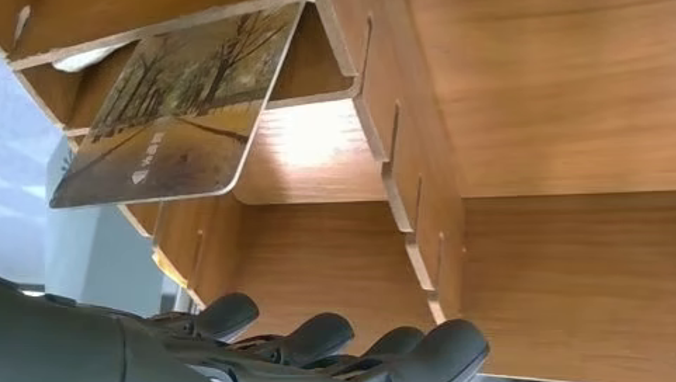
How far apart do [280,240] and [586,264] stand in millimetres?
113

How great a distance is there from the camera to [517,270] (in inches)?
7.90

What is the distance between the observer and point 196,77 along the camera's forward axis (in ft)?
0.46

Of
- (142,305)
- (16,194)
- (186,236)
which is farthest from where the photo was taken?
(16,194)

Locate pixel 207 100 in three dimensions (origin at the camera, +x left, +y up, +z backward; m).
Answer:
(0.029, 0.020, -0.131)

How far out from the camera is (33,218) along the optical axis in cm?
307.9

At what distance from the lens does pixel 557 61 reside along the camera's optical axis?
16.8 centimetres

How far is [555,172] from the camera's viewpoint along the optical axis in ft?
0.65

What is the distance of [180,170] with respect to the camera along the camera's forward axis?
120mm

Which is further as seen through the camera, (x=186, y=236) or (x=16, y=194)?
(x=16, y=194)

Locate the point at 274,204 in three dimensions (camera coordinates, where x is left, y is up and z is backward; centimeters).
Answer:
(2.7, -0.6, -25.0)

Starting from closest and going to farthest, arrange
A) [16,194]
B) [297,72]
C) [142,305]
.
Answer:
[297,72] → [142,305] → [16,194]

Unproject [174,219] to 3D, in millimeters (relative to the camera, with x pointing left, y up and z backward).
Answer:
(60, -11, -219)

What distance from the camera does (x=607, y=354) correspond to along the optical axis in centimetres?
18.0

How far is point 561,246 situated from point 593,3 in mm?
78

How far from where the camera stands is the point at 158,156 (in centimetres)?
12.6

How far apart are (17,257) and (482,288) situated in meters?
3.38

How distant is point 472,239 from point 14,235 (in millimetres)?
3361

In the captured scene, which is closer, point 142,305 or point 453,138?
point 453,138

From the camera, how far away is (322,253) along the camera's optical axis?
0.23 m

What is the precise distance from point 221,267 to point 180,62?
114 millimetres

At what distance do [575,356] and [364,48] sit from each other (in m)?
0.11

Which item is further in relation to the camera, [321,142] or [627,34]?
[321,142]
